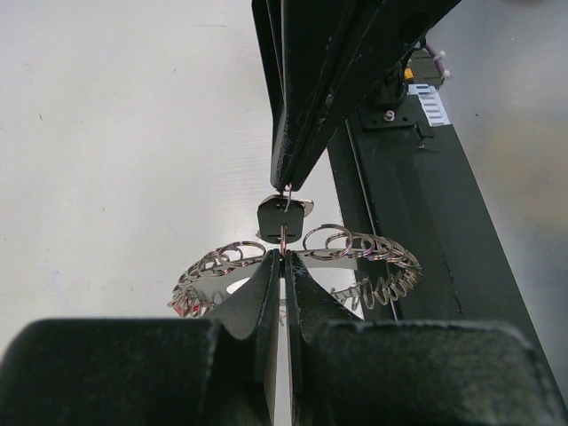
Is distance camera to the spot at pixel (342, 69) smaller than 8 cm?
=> No.
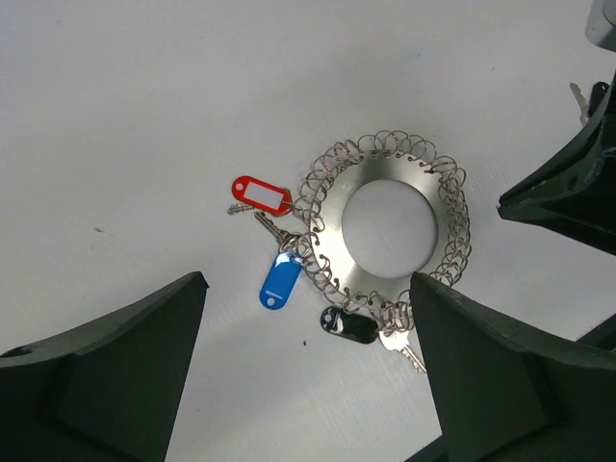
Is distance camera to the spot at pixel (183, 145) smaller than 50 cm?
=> Yes.
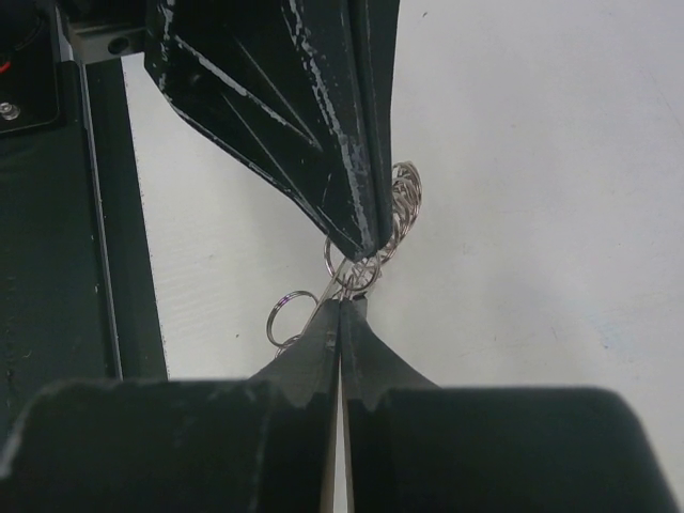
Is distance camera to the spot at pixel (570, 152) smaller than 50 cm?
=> Yes.
